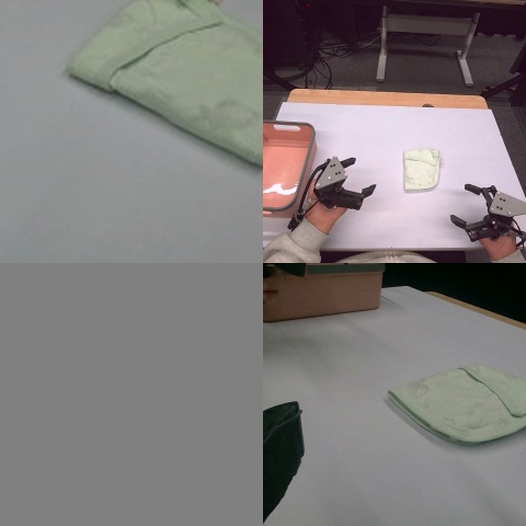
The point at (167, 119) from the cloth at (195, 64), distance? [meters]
0.043
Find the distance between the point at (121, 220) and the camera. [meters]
0.224
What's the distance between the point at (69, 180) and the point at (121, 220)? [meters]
0.036
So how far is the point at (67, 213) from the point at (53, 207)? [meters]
0.008
